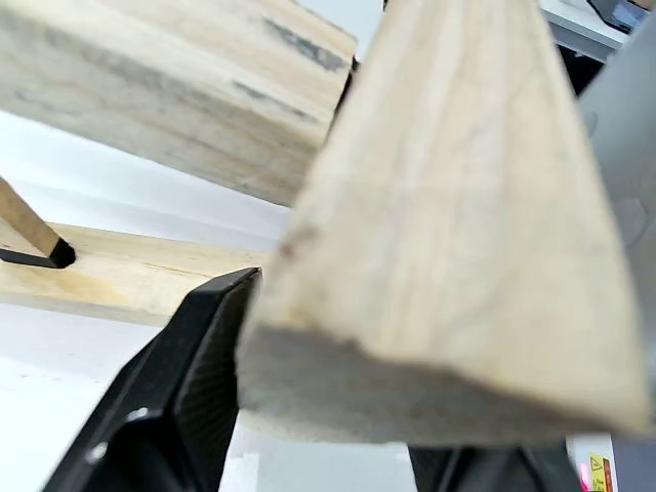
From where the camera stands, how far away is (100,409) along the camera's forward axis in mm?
60

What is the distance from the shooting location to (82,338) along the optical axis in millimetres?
152

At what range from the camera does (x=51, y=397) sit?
139 mm

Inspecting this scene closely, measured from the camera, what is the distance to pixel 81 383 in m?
0.14

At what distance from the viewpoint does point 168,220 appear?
0.19 m

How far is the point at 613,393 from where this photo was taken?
0.05 meters

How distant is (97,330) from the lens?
15.4 cm

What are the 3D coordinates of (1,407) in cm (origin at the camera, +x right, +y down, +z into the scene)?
(-14.3, 6.3, 13.2)

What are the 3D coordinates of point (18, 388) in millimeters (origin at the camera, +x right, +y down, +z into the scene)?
(-139, 57, 137)

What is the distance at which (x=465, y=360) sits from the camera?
0.179ft

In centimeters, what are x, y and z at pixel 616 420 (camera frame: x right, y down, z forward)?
(4.7, 2.6, 5.0)

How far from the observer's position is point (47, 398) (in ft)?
0.45
